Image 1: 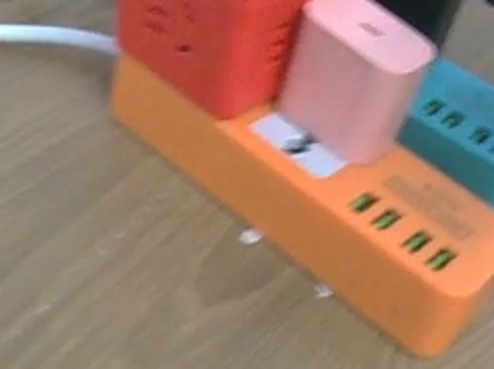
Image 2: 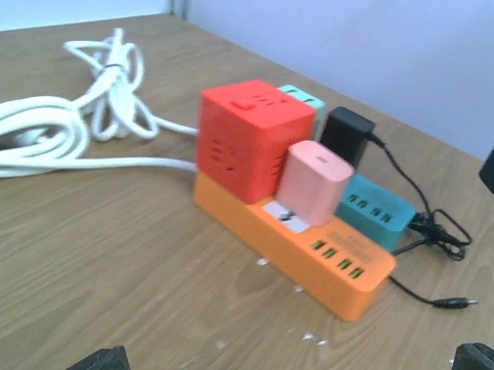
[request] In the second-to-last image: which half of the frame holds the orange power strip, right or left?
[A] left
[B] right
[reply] B
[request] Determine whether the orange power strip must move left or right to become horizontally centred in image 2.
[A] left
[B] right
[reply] A
